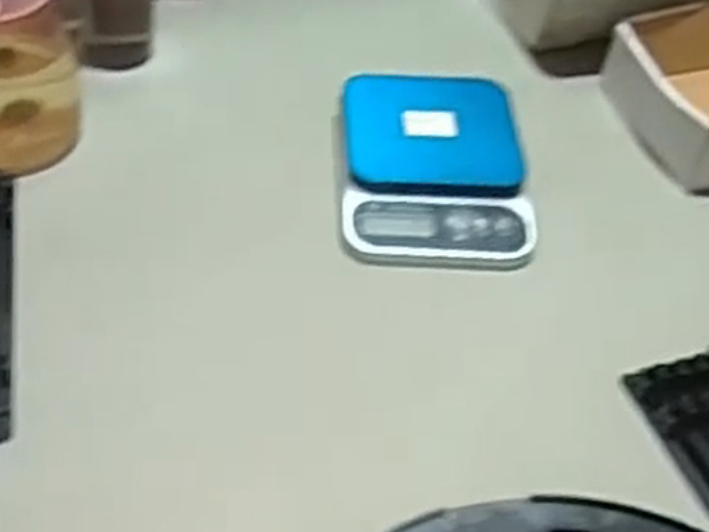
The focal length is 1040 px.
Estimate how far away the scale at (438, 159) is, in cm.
83.6
